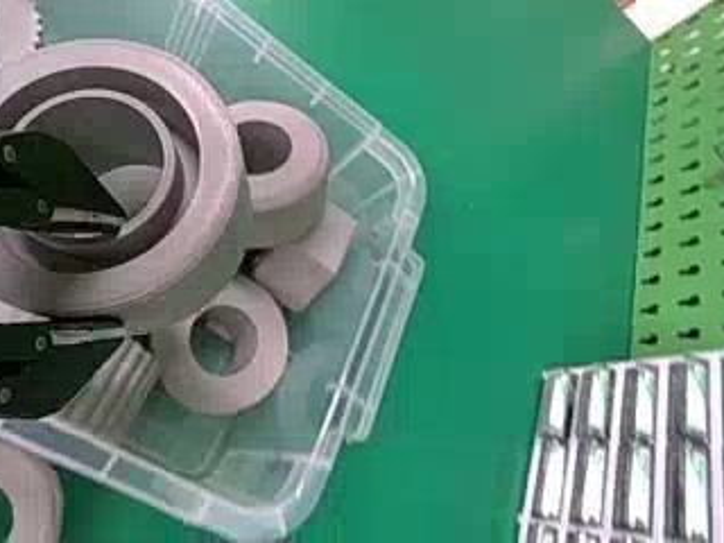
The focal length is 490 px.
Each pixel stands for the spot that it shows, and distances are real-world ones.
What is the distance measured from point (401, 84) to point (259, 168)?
0.32 meters

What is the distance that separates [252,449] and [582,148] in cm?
70.0

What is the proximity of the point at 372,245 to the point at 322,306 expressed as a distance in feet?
0.19

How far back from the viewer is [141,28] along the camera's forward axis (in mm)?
333

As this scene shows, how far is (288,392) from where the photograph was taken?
0.33 m

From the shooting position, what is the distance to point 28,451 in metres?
0.26

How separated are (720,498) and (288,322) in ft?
1.15

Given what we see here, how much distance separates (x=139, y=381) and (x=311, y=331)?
0.13 metres

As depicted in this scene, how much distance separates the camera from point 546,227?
0.68 m

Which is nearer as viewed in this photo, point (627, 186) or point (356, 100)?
point (356, 100)

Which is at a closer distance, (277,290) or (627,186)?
(277,290)

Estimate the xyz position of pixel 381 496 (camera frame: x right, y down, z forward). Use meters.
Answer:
(0.016, 0.198, 0.428)

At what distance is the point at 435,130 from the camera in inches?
24.41

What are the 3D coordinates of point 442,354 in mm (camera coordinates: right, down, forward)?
(82, 86, 516)

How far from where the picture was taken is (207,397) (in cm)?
31.8

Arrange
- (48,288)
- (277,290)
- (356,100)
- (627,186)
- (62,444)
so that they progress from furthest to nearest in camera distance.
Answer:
(627,186) > (356,100) > (277,290) > (62,444) > (48,288)

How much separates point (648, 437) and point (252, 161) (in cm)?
41.3

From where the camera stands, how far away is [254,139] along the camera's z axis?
345 mm

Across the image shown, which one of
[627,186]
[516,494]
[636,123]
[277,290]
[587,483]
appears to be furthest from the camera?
[636,123]

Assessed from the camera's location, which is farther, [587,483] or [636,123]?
[636,123]

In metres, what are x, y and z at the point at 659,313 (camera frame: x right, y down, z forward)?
(0.400, 0.057, 0.692)

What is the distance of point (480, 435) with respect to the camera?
1.676ft

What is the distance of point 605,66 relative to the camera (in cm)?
91.5
